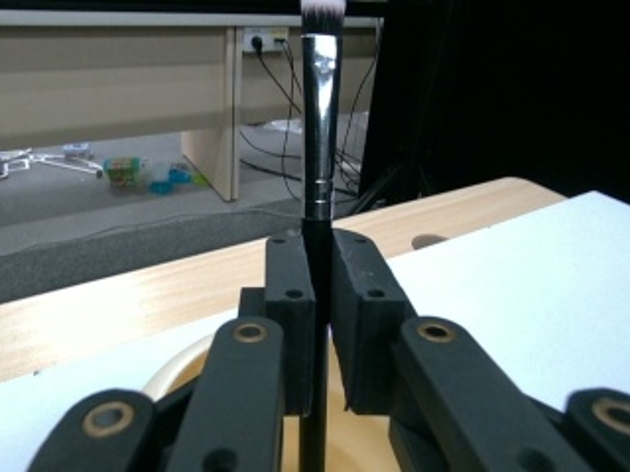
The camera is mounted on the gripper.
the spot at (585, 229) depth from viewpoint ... 44cm
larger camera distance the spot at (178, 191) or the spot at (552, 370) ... the spot at (178, 191)
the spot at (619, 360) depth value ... 30cm
